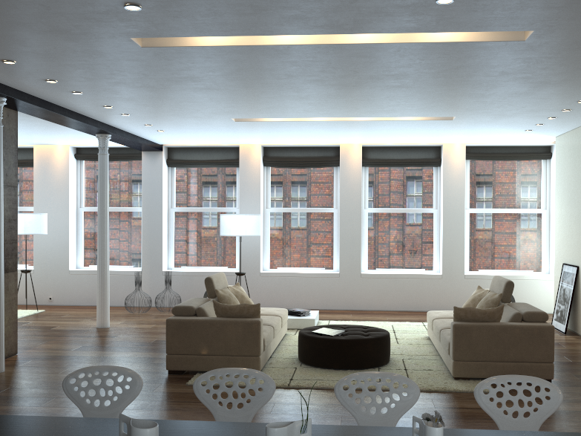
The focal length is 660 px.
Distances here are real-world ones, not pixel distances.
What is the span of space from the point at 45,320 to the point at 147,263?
7.34 feet

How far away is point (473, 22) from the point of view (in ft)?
15.0

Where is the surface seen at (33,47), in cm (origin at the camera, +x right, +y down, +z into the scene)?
(-206, -137, 536)

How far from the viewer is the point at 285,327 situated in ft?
29.6

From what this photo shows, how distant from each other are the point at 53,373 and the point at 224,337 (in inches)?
73.3

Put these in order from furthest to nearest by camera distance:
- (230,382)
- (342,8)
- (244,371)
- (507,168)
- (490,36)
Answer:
(507,168) > (230,382) > (490,36) > (342,8) > (244,371)

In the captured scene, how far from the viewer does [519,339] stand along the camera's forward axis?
6.50m

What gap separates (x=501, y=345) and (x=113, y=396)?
14.2 feet

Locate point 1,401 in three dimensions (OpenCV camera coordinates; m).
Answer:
(-2.56, 1.63, 5.88)

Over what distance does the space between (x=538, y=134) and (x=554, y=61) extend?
4.98 meters

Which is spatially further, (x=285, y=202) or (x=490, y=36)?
(x=285, y=202)

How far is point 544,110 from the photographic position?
8.07 meters

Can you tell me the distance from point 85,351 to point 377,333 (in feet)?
11.8

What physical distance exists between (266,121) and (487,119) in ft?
9.91

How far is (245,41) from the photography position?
17.2 feet

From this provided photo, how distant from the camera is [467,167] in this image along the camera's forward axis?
12032mm

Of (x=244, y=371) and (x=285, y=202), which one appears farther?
(x=285, y=202)

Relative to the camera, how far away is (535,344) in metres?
6.49

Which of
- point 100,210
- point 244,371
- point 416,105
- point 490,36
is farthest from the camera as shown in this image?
point 100,210

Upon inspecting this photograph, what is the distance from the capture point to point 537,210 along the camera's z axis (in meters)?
11.9

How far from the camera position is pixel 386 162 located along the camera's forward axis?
474 inches

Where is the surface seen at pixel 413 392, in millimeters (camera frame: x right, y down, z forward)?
(621, 879, 3287)
